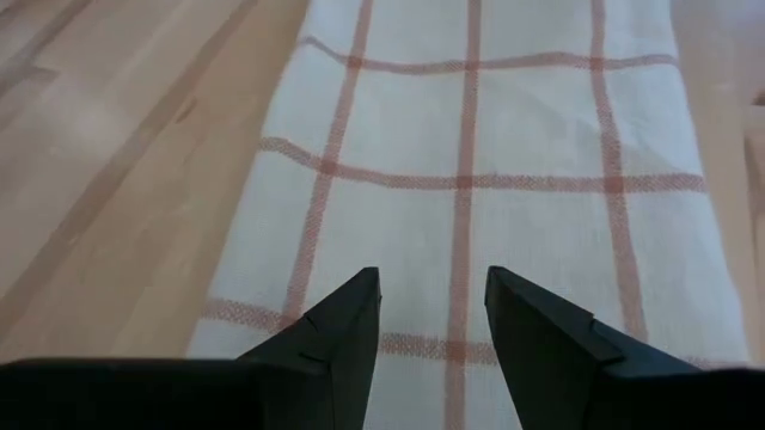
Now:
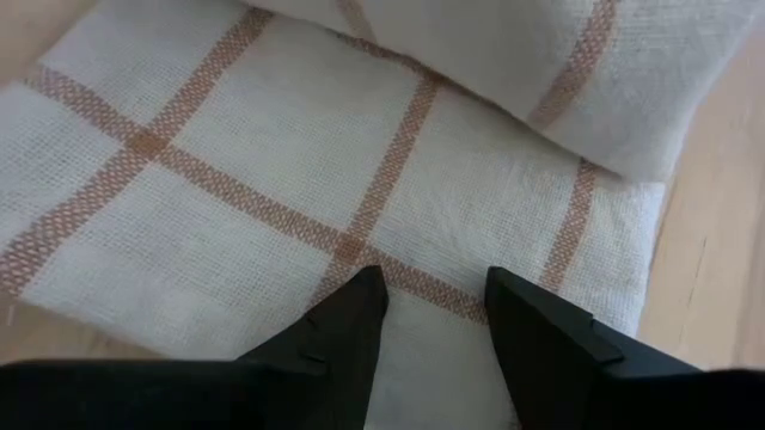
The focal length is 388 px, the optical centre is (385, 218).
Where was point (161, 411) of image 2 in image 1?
on the gripper
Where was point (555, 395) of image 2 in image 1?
on the gripper
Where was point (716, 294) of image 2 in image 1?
out of view
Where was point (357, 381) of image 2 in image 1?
on the gripper
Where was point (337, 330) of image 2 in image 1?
on the gripper
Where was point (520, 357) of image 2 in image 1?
on the gripper
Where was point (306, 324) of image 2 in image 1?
on the gripper
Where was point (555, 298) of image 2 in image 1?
on the gripper
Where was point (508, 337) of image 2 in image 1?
on the gripper
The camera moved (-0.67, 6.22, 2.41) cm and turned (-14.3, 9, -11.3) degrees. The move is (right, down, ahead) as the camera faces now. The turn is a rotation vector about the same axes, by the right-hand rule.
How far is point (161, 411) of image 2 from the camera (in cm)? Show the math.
In image 1: it moves with the camera, so can't triangulate
Estimated depth ≈ 3.6 cm
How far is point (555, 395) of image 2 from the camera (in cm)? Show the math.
In image 1: it moves with the camera, so can't triangulate
Estimated depth ≈ 6.7 cm
